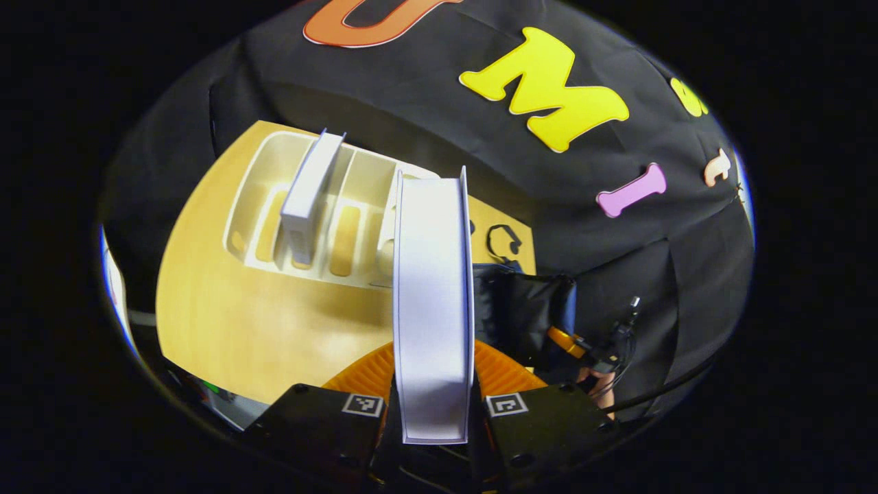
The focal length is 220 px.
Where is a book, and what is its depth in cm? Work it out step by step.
Position in the image: (432, 301)
Edge pixels: (393, 307), (473, 305)
Size in pixels = sqrt((473 - 393)**2 + (307 - 305)**2) = 80 px
Actual size ~ 3.9 cm
Distance from the camera = focal length * actual size / size in pixels = 220 * 3.9 / 80 = 10.7 cm
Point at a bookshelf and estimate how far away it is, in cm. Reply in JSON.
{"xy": [267, 171], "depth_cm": 29.4}
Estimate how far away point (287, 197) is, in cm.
19.0
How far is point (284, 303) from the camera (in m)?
0.32
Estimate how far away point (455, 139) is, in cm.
47.0
